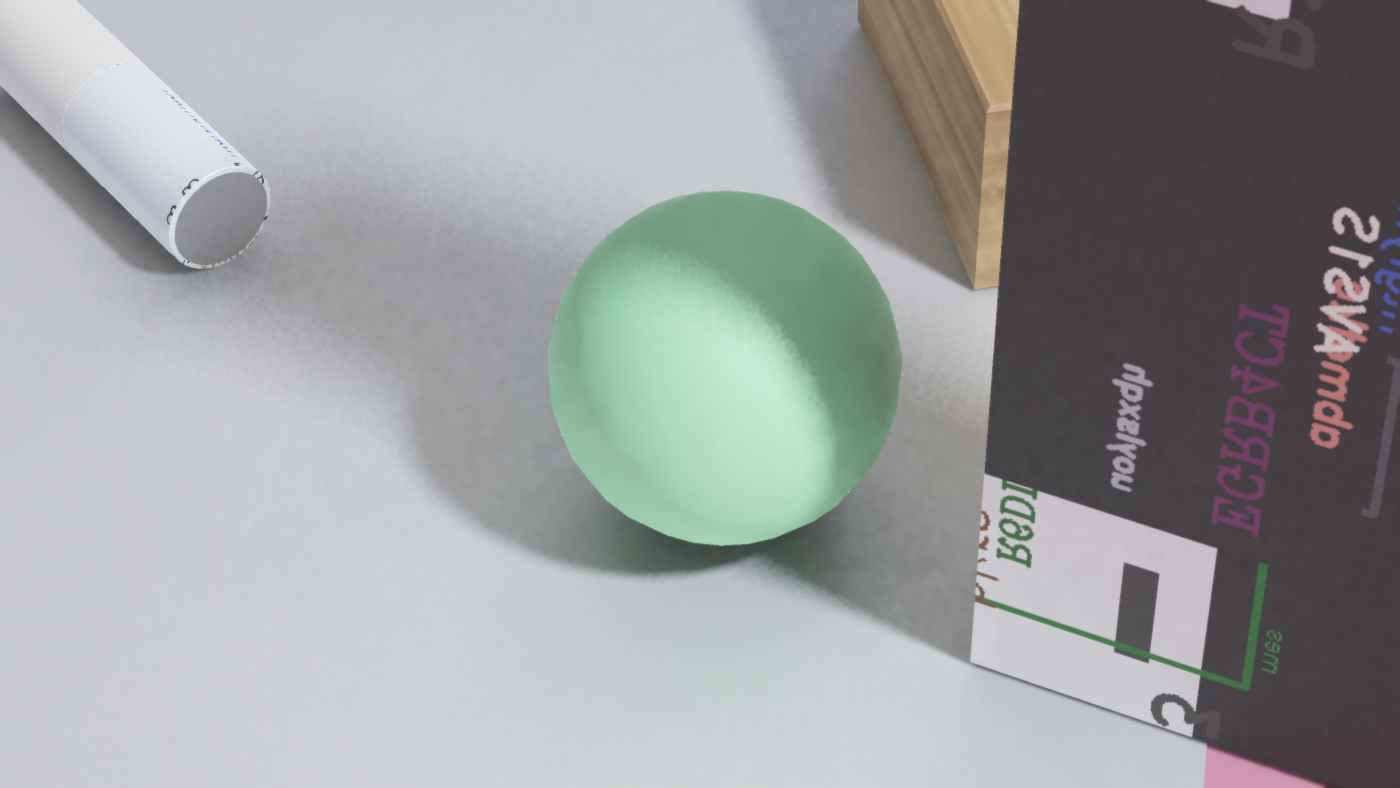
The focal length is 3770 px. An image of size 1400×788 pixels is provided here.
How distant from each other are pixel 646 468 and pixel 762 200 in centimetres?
4.7

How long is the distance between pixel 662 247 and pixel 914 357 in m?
0.078

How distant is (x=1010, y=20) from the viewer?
2.140 ft

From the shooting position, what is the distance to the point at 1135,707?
58.5 cm

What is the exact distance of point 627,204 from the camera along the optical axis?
26.75 inches

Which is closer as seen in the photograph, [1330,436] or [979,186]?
[1330,436]

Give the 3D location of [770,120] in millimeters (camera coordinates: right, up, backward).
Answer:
(13, 51, -698)

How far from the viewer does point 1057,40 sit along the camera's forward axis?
0.509 m

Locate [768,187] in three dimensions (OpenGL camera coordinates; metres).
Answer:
(0.012, 0.037, -0.683)

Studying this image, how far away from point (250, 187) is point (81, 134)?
3.5cm

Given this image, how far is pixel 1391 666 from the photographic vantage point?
55.5cm

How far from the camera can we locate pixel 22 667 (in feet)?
1.952

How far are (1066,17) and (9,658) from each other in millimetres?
205

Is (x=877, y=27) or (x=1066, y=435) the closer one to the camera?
(x=1066, y=435)

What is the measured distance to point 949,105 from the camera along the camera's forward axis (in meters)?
0.659

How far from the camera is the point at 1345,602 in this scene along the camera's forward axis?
1.808 ft

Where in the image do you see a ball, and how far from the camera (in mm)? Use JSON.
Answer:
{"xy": [724, 367], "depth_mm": 577}

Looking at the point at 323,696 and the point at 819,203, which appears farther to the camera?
the point at 819,203
